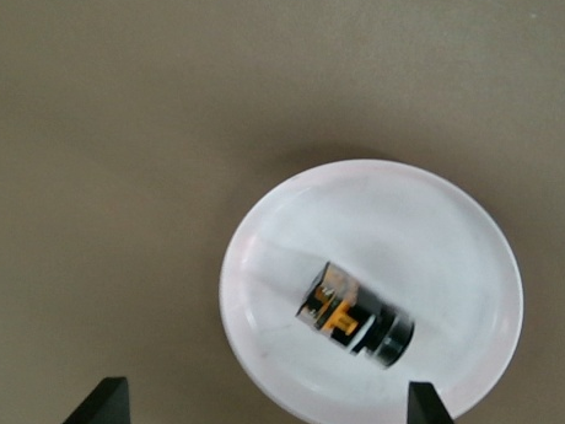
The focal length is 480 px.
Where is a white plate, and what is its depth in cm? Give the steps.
Position in the image: (392, 223)
Edges: (220, 298), (521, 298)
Apparent size = 521 - 220 = 301 px
True size ~ 18.5 cm
Distance = focal length * true size / apparent size = 480 * 18.5 / 301 = 29.5 cm
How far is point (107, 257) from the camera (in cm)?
33.6
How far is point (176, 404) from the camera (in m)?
0.359
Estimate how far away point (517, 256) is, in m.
0.284
